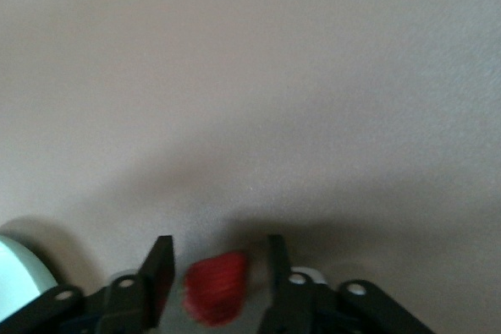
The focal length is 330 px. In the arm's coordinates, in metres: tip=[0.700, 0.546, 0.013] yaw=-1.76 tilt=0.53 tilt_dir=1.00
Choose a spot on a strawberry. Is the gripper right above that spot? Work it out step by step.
Strawberry: pixel (216, 281)
Going straight down, the gripper lands at: (220, 251)
Offset right in the image ≈ 0.014 m
Offset up in the image ≈ -0.004 m
Image right, in the arm's axes = (cos(yaw), sin(yaw)) = (cos(-1.76), sin(-1.76)) = (-0.188, -0.982)
Image up, in the arm's axes = (-sin(yaw), cos(yaw)) = (0.982, -0.188)
Move = offset right × image right + offset up × image up = 0.014 × (-0.188, -0.982) + (-0.004) × (0.982, -0.188) = (-0.007, -0.013) m
New position = tip + move = (0.700, 0.546) + (-0.007, -0.013) = (0.693, 0.533) m
Length of the move = √((-0.007)² + (-0.013)²) = 0.015 m
Lined up (within 0.02 m)? 0.015 < 0.02, so yes
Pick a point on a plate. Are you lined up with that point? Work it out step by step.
Plate: pixel (8, 276)
Going straight down, the gripper lands at: (220, 251)
Offset right in the image ≈ -0.168 m
Offset up in the image ≈ -0.036 m
Image right, in the arm's axes = (cos(yaw), sin(yaw)) = (cos(-1.76), sin(-1.76)) = (-0.188, -0.982)
Image up, in the arm's axes = (-sin(yaw), cos(yaw)) = (0.982, -0.188)
Move = offset right × image right + offset up × image up = -0.168 × (-0.188, -0.982) + (-0.036) × (0.982, -0.188) = (-0.004, 0.172) m
New position = tip + move = (0.700, 0.546) + (-0.004, 0.172) = (0.696, 0.718) m
Length of the move = √((-0.004)² + 0.172²) = 0.172 m
Lined up (within 0.02 m)? 0.172 ≥ 0.02, so no
